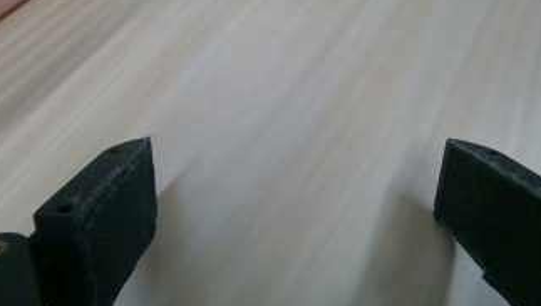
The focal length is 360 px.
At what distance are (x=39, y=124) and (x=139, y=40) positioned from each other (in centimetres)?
4.5

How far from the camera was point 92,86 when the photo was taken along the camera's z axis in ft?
0.402

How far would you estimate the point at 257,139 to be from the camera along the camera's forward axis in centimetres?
11.5

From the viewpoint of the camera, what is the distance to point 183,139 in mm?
114

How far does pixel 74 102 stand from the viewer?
119 mm

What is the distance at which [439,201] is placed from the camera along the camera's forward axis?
0.101 metres

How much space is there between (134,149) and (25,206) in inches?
1.88

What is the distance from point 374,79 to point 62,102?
10.6 centimetres

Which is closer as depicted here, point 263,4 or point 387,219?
point 387,219

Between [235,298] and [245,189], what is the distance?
3.0cm

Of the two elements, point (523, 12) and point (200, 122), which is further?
point (523, 12)

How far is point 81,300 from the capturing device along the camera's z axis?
64 millimetres

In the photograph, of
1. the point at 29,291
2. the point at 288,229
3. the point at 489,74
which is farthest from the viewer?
the point at 489,74

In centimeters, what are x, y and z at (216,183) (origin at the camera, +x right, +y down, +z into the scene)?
(-1.6, 0.9, 10.8)

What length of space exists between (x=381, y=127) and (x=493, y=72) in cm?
4.9

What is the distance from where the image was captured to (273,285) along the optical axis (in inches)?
3.81

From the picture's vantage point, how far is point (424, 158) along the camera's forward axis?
0.372 ft

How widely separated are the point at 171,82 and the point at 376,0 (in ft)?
0.284

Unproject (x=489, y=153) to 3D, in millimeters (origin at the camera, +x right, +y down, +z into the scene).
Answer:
(49, 0, 81)

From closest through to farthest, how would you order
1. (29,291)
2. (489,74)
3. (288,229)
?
1. (29,291)
2. (288,229)
3. (489,74)

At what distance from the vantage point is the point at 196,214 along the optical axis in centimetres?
10.4

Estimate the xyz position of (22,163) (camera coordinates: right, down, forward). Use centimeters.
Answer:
(-7.6, 0.3, 11.0)

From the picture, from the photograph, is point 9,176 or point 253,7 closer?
point 9,176
